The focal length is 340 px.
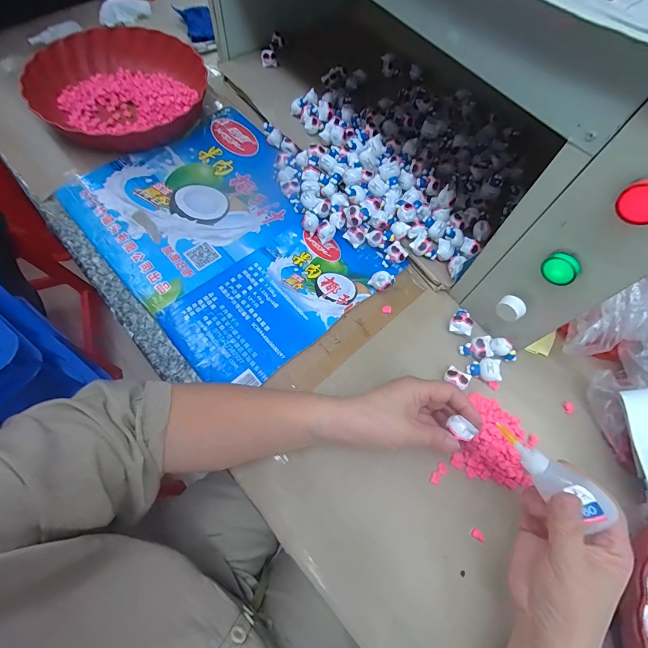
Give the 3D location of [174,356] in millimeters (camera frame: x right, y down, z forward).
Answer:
(-170, 37, 385)

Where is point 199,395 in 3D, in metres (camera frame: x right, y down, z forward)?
(-0.116, 0.067, 0.317)

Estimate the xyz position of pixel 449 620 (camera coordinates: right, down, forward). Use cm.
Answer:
(11.0, 26.0, 29.7)

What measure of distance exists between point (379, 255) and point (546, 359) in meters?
0.240

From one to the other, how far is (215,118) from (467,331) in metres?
0.501

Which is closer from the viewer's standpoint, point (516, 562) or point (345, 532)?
point (516, 562)

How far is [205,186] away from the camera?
1.577 feet

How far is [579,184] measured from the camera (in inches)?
9.93

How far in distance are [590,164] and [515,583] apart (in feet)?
1.060

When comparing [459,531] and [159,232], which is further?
[159,232]

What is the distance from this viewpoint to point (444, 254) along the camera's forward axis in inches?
16.59

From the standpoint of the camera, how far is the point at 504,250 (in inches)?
13.16

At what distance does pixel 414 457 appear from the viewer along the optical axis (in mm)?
351

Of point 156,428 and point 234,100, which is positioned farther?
point 234,100

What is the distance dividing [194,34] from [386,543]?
85.1 centimetres

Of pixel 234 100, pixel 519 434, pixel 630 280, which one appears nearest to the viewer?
pixel 630 280

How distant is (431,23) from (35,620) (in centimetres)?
47.0

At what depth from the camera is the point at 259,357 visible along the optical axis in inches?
15.02

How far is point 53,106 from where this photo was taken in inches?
19.93

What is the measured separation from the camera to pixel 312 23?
23.50 inches

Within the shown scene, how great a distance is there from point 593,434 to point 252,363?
0.386m

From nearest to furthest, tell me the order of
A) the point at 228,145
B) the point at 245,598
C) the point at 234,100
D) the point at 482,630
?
1. the point at 482,630
2. the point at 245,598
3. the point at 228,145
4. the point at 234,100

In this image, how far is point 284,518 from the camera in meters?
0.329
